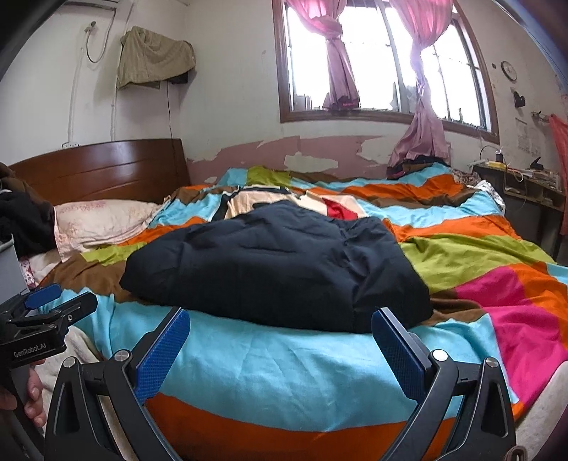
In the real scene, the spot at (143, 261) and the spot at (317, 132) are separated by 1.38 m, point to point.
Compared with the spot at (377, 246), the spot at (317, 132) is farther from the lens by 0.99 m.
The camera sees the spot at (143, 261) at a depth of 0.33 m.
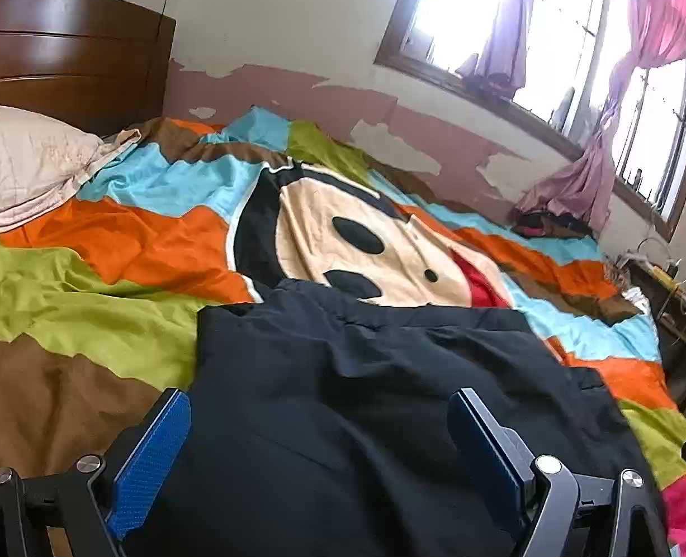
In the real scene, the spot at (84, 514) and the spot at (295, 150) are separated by 1.03 m, point to point.
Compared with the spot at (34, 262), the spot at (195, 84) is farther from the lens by 0.89 m.
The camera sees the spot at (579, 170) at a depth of 1.13 m.
